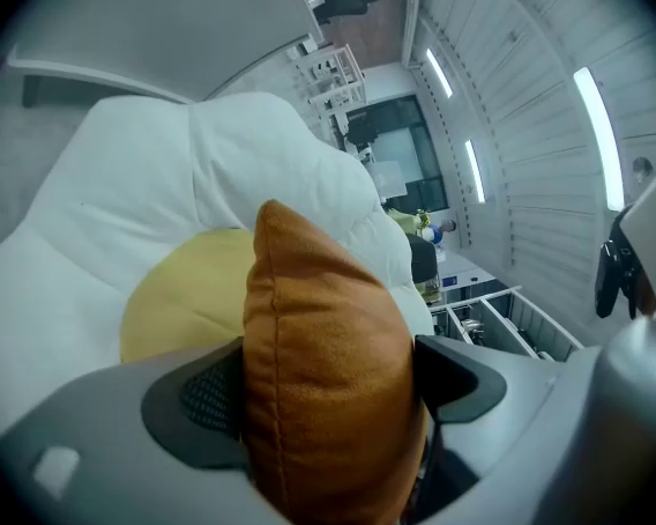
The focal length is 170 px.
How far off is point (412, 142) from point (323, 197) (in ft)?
16.887

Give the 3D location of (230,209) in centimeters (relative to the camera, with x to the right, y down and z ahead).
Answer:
(-12.2, -6.5, 19.7)

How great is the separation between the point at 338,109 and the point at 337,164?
9.100ft

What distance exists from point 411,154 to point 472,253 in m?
3.057

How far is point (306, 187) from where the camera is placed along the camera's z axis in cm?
26.6

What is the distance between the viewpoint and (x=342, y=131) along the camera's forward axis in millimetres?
3660

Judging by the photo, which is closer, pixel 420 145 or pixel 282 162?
pixel 282 162

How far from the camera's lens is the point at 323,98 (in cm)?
170.0

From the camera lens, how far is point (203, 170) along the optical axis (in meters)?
0.155

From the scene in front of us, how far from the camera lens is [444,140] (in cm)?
331.6

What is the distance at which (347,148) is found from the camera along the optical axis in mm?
3847

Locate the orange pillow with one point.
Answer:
(325, 357)

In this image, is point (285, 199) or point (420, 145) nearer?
point (285, 199)

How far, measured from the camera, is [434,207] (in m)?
4.168

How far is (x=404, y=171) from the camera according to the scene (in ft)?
13.298

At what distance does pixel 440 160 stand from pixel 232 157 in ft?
17.678

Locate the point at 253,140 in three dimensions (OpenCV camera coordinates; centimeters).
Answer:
(-9.9, -16.0, 19.2)
